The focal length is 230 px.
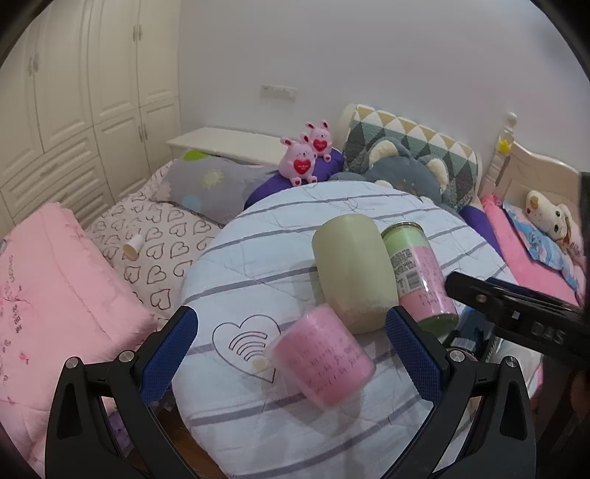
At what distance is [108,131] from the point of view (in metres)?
1.039

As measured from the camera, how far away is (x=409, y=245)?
223mm

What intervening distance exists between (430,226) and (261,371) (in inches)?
14.46

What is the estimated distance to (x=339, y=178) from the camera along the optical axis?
83.9 centimetres

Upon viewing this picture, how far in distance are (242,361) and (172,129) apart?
1962mm

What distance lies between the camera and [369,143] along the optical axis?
0.910m

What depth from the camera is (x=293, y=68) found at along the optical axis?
1.016 m

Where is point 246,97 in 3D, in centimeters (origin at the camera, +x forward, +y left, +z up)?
(125.0, 28.5, 94.7)

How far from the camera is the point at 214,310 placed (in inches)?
8.33

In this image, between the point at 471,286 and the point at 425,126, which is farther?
the point at 425,126

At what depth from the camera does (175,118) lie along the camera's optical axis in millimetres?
1516

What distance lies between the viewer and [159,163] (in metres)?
1.597

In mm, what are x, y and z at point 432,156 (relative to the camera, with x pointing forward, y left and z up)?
(780, -606, 365)

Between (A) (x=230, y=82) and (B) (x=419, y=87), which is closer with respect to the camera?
(B) (x=419, y=87)

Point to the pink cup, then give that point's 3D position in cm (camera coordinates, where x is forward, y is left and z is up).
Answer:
[322,362], at (13.5, -2.2, -8.0)

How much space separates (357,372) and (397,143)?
94.5cm

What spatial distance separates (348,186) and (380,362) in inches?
12.97

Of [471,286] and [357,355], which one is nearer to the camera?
[471,286]
